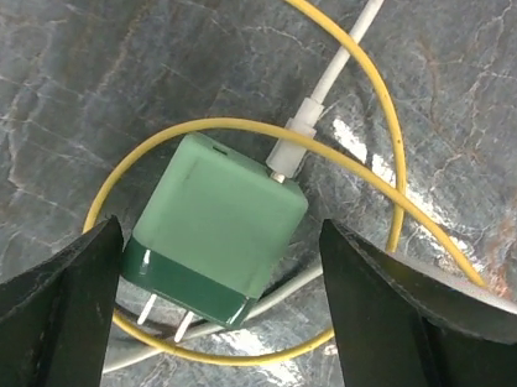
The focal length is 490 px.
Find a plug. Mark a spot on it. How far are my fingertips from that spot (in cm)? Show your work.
Where the fingertips would meet: at (221, 231), depth ≈ 14.9 cm
Plug: at (212, 234), depth ≈ 12.7 cm
Ahead = object depth − fingertip depth = 12.7 − 14.9 = -2.2 cm
Right of the fingertips ≈ -0.2 cm
Down from the fingertips ≈ -0.2 cm
Total distance = √(ahead² + right² + down²) = √((-2.2)² + (-0.2)² + (-0.2)²) = 2.2 cm
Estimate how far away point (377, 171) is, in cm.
15.6
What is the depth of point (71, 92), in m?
0.152
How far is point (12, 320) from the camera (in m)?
0.077
